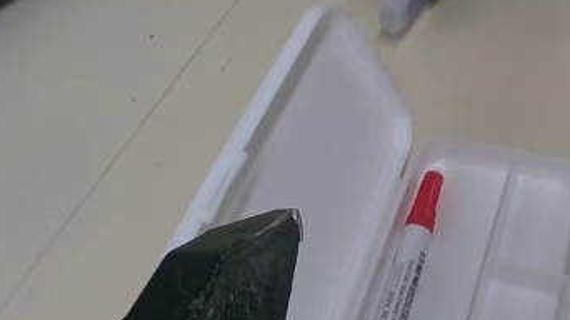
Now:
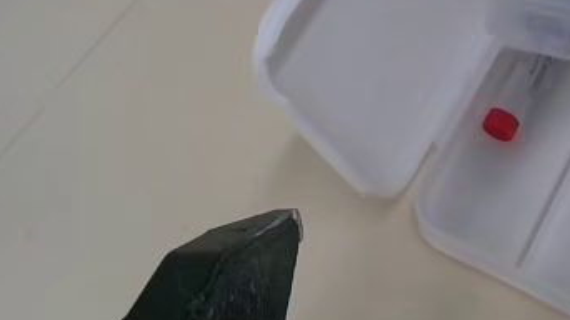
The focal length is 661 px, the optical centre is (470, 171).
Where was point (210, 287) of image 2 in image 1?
on the gripper
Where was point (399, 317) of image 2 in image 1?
out of view
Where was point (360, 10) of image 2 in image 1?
out of view
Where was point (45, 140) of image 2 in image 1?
out of view
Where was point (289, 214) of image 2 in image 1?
on the gripper
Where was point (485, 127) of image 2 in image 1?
out of view
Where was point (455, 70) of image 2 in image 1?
out of view
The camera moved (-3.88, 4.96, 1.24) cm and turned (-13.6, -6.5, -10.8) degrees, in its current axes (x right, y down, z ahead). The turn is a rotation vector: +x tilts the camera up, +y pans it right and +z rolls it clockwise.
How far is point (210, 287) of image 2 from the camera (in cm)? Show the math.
Match in image 1: it moves with the camera, so can't triangulate
Estimated depth ~ 7.1 cm
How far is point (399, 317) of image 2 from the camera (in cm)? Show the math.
Match in image 1: out of view, so can't triangulate
Estimated depth ~ 23.9 cm
